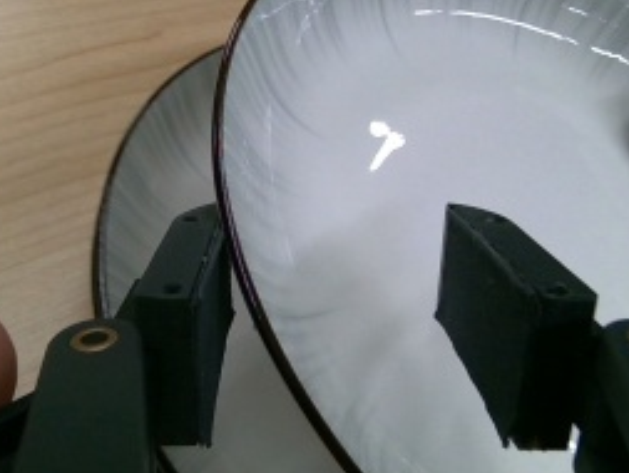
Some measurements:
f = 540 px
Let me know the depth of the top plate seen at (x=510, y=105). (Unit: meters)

0.19 meters

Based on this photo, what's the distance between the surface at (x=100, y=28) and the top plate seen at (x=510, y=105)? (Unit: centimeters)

16 centimeters

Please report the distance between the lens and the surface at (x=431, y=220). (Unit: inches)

7 inches

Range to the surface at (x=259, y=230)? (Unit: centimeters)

13 centimeters

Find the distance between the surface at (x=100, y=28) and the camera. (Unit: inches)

8 inches

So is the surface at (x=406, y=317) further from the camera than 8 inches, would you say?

no

